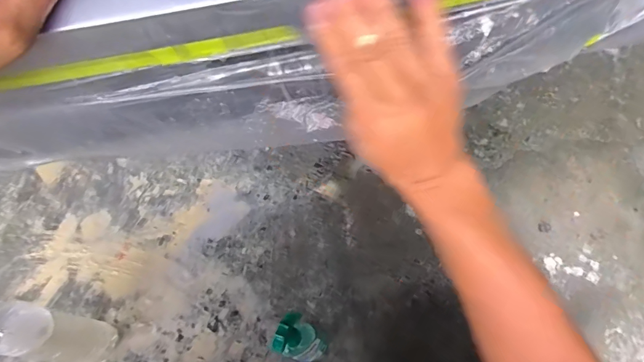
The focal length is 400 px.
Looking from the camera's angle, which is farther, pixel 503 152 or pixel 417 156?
pixel 503 152

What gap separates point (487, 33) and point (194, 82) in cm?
23.9

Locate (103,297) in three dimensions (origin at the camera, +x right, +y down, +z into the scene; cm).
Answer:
(-43.5, 23.3, 86.4)

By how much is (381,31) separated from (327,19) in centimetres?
3.7

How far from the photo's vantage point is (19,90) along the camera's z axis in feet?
1.051

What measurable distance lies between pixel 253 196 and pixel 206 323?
10.62 inches

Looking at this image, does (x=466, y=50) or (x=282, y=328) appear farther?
(x=282, y=328)

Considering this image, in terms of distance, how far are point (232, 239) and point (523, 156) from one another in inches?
25.90

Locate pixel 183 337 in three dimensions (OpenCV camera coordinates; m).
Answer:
(-0.257, 0.295, 0.796)

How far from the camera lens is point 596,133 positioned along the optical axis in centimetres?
83.9

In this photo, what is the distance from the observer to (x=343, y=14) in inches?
10.01

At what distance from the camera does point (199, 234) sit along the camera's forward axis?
0.885m

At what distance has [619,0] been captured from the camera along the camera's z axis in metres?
0.290

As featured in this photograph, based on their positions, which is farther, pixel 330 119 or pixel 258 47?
pixel 330 119

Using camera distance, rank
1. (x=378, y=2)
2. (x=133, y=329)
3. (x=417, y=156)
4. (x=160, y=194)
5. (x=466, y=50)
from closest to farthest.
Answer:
(x=378, y=2) → (x=417, y=156) → (x=466, y=50) → (x=133, y=329) → (x=160, y=194)

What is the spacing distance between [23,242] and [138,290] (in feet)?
0.970

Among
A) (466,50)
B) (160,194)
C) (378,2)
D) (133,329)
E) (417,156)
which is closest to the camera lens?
(378,2)

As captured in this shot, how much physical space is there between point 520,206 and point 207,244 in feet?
2.182

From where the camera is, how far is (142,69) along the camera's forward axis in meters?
0.311

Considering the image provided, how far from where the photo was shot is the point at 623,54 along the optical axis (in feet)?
3.006

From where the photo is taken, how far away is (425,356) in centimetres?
72.5

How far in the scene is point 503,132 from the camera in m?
0.873

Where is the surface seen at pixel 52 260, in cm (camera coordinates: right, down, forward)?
(-56.1, 16.6, 91.2)
